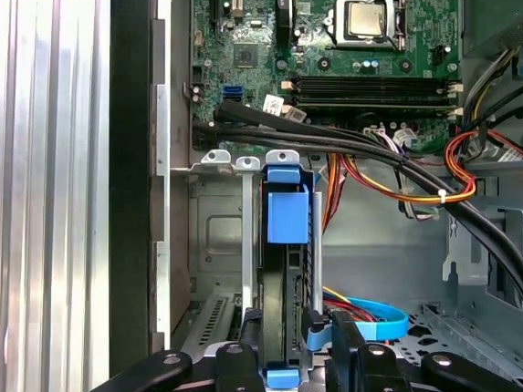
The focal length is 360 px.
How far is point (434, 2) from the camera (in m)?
0.335
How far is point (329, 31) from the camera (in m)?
0.330
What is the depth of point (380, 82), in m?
0.325
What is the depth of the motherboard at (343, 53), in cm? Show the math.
Actual span ≈ 24.9 cm
Edges: (192, 53), (459, 53)
Span in pixels = 459 - 192 = 267 px
Distance from the camera = focal length * actual span / span in pixels = 360 * 24.9 / 267 = 33.6 cm
